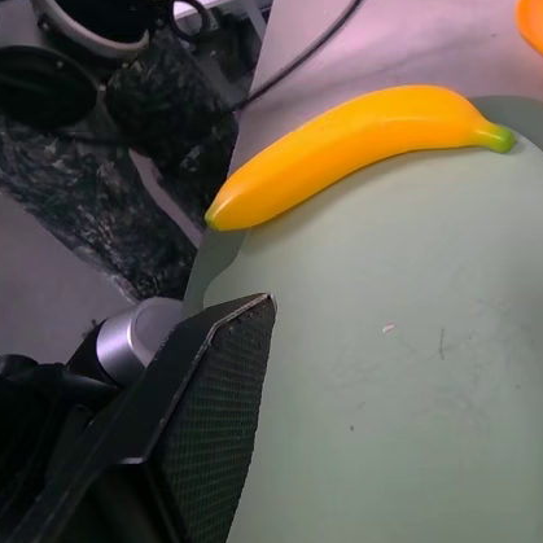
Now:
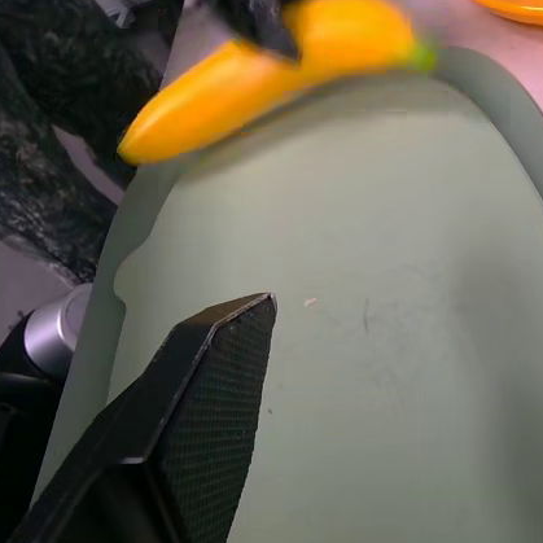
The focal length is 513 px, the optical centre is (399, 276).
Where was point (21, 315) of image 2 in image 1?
[94, 323]
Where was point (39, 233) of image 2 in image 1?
[107, 246]
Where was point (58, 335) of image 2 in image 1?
[128, 345]
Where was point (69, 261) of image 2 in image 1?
[129, 273]
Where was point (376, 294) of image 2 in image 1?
[449, 326]
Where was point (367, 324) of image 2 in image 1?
[440, 353]
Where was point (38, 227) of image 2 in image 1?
[106, 240]
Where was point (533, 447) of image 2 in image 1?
out of view
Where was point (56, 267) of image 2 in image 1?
[117, 278]
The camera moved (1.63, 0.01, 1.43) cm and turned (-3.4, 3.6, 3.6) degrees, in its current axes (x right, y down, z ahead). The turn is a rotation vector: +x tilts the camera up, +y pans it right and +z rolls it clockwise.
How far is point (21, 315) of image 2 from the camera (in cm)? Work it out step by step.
In image 1: (94, 323)
Lens distortion: too large to triangulate
Depth by eye ≈ 38.8 cm
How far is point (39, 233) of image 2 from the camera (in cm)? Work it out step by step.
In image 1: (107, 246)
Lens distortion: too large to triangulate
Depth by eye ≈ 63.0 cm
